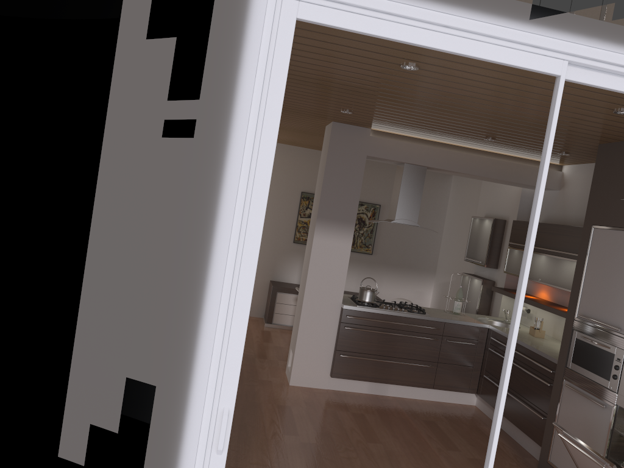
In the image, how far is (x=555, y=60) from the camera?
2045 millimetres

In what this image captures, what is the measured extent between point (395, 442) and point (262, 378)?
1.64 m

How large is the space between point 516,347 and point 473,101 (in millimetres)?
2632

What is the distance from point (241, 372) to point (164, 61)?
437 cm

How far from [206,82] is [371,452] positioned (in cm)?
340

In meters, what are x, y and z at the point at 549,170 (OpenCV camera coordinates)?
(2.53, -0.68, 5.75)

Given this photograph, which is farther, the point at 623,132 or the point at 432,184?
the point at 432,184

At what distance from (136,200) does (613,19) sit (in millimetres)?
1876

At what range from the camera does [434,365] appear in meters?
5.64

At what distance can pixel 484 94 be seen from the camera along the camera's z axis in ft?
11.1

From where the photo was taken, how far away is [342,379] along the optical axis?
220 inches

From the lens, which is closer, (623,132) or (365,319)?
(623,132)

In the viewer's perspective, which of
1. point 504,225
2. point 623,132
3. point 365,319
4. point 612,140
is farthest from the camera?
point 504,225

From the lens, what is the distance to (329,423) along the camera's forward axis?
4.69 metres

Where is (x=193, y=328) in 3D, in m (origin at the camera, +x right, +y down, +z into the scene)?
(-0.42, 0.33, 1.89)

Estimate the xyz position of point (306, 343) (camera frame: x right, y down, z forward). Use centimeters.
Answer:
(-6, 112, 550)

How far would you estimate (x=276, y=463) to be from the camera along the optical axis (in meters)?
3.83

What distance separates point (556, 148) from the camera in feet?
15.9

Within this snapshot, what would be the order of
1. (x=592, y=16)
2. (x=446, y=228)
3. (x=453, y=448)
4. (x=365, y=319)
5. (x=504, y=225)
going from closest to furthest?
(x=592, y=16) < (x=453, y=448) < (x=365, y=319) < (x=504, y=225) < (x=446, y=228)

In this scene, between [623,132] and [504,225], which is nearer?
[623,132]

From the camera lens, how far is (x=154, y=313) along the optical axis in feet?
6.13

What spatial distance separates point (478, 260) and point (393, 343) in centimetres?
185

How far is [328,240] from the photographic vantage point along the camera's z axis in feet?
17.9
